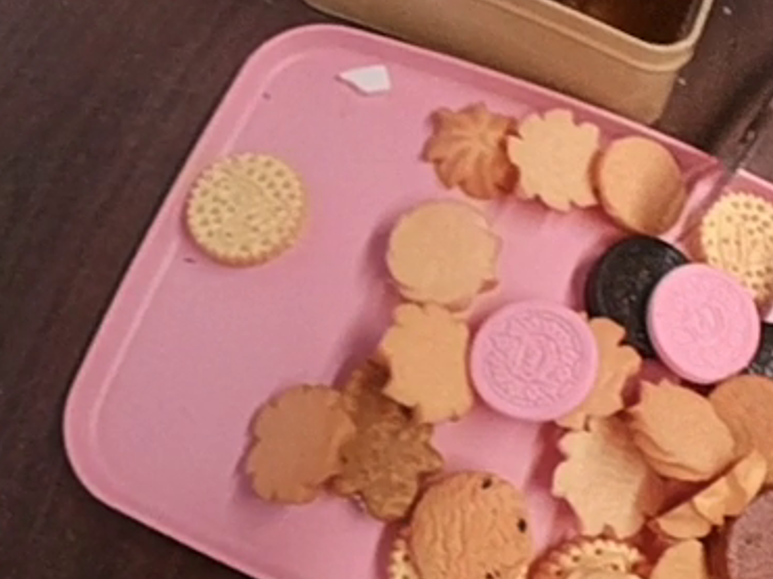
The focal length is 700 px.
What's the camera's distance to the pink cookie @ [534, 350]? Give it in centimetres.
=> 23.8 cm.
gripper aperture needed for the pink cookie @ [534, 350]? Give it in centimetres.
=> 4.4 cm.
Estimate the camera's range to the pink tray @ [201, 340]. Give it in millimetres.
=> 264 mm.
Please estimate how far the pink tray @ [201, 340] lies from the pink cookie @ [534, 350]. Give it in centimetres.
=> 12.4 cm.
